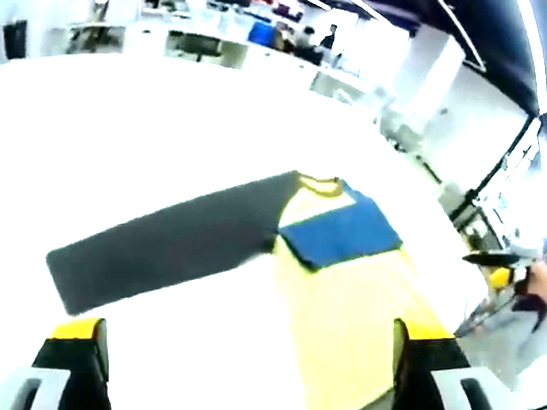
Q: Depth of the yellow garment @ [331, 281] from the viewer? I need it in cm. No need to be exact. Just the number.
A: 35
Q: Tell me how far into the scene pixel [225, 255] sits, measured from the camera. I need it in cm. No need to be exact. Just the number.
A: 31
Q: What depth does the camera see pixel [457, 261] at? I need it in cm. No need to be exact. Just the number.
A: 62
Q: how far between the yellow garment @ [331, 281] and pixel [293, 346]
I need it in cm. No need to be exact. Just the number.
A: 13
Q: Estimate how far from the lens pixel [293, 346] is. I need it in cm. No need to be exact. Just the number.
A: 26
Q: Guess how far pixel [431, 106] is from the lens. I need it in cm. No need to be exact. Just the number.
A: 369
